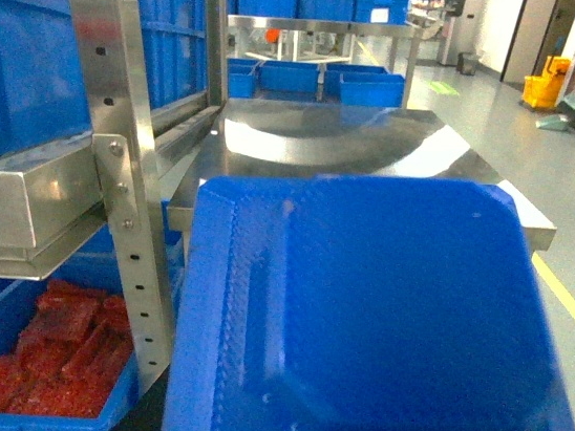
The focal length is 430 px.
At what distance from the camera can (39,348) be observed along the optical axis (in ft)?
2.747

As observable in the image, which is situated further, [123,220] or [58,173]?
[123,220]

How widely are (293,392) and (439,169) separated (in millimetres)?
769

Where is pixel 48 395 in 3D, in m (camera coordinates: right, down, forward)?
(-0.422, 0.320, 0.740)

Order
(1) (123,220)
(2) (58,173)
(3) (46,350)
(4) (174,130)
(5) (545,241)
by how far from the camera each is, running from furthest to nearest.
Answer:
(3) (46,350), (4) (174,130), (5) (545,241), (1) (123,220), (2) (58,173)

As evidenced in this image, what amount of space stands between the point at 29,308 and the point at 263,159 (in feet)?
2.142

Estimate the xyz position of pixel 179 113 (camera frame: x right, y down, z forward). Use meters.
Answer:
(-0.216, -0.205, 0.860)

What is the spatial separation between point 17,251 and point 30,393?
49.6 cm

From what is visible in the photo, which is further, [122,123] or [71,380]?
[71,380]

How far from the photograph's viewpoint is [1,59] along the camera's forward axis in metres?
0.442

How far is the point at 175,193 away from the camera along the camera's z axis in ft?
2.040

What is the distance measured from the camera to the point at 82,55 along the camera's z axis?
41.9 centimetres

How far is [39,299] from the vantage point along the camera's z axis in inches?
38.34

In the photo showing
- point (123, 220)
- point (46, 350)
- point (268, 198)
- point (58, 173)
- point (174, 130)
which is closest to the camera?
point (268, 198)

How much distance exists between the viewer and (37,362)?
803 millimetres

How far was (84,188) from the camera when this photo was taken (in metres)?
0.453

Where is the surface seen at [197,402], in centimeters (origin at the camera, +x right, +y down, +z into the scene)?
(-1.3, 2.8, 6.2)

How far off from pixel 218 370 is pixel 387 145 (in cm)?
85.2

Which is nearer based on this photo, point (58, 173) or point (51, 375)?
point (58, 173)

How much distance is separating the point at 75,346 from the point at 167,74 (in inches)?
23.34

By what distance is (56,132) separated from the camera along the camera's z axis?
0.545 metres

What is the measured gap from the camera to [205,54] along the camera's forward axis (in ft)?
3.521

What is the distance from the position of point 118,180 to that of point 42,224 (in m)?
0.116
